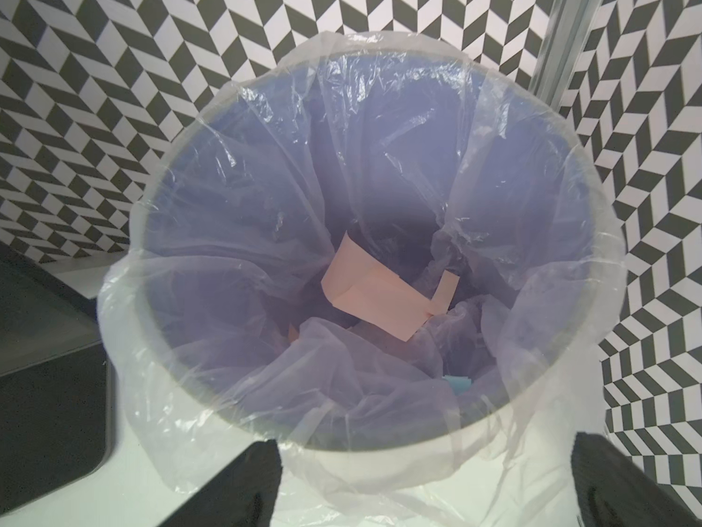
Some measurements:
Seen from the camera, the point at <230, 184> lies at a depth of 23.0 cm.
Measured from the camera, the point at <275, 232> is 26.3 cm away.
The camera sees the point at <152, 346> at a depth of 14.3 cm.
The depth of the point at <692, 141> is 20.9 cm.
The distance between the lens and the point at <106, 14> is 30.6 cm.
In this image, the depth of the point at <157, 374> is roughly 13.9 cm.
